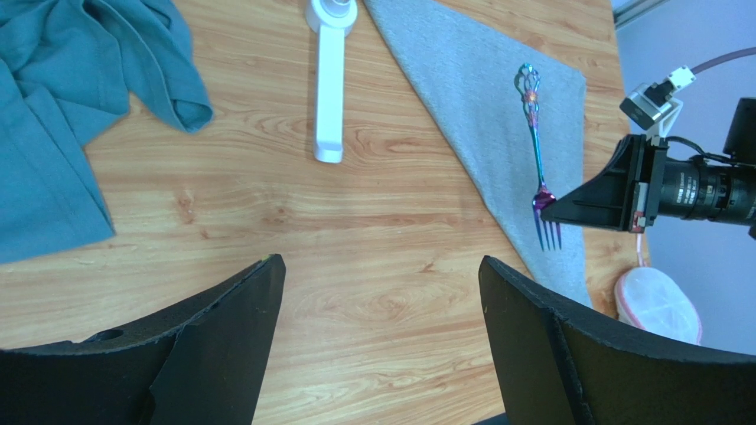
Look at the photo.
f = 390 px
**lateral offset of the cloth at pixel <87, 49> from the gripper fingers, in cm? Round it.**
Left 26 cm.

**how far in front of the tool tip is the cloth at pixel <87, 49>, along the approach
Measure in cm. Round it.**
24 cm.

